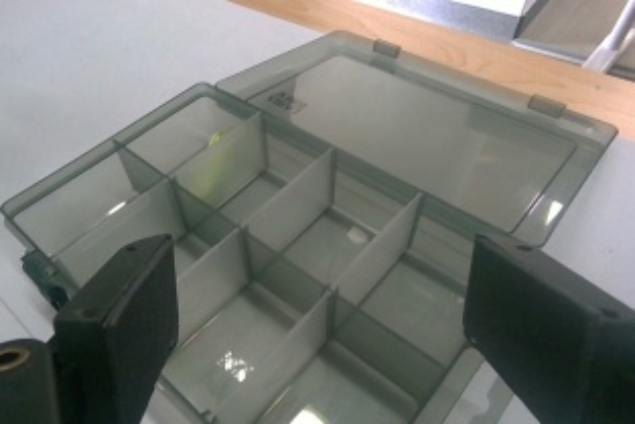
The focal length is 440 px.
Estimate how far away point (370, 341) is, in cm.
17.2
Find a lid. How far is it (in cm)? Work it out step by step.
Pixel: (489, 147)
Edge pixels: (280, 57), (577, 188)
Apparent span = sqrt((577 - 280)**2 + (188 - 57)**2) = 325 px
Physical span ~ 20.2 cm
Distance = focal length * physical span / apparent span = 440 * 20.2 / 325 = 27.3 cm
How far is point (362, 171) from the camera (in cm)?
21.4
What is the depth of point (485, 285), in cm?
8.9
